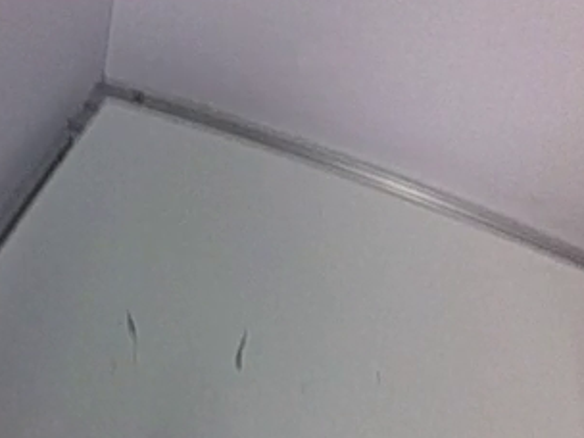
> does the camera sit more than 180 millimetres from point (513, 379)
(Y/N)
Y
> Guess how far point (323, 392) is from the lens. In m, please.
0.360
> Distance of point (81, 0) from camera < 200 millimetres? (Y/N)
N
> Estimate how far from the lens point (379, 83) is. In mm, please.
516
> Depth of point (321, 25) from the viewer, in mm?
494
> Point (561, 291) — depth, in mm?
491
